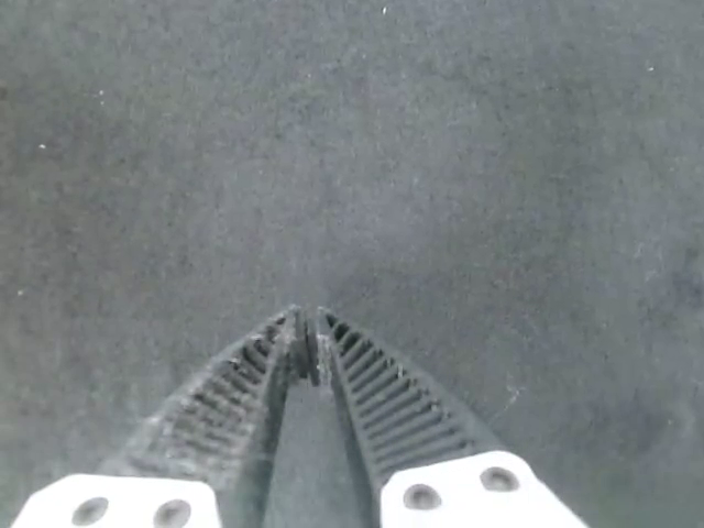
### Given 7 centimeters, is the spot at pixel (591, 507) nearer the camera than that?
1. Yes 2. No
2.

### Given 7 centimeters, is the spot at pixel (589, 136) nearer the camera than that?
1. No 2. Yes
1.

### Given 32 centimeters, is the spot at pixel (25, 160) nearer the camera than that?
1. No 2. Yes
2.

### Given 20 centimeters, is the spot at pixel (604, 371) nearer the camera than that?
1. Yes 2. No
1.

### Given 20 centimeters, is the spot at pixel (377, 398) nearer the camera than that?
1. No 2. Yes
2.

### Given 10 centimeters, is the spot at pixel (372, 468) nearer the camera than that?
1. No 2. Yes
2.

